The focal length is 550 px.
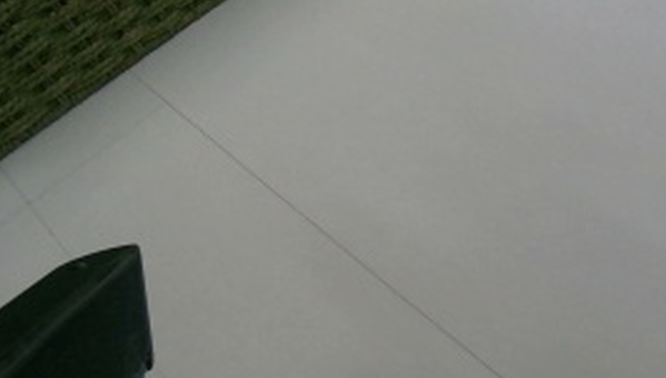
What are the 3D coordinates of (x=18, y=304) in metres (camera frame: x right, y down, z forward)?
(-0.042, 0.016, 0.074)

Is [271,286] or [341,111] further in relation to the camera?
[341,111]

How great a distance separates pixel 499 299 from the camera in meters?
0.21

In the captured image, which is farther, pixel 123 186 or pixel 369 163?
pixel 123 186

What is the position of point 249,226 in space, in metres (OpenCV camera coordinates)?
(-0.039, 0.018, 0.260)

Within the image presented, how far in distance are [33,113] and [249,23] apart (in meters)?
0.14

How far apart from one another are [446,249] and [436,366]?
0.05m

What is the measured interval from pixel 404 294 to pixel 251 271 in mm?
70

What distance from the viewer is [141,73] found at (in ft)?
1.12

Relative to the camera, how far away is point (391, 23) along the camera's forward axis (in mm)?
326

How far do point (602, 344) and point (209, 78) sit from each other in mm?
250

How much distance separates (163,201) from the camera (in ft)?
0.92

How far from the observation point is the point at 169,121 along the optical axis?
31.3cm

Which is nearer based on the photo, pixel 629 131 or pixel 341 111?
pixel 629 131

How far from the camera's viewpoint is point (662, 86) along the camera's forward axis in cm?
25.9

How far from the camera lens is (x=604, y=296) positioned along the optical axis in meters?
0.20

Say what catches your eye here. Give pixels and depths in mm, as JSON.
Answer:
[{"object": "basket", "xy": [23, 43], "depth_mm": 300}]

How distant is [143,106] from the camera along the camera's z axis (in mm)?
324
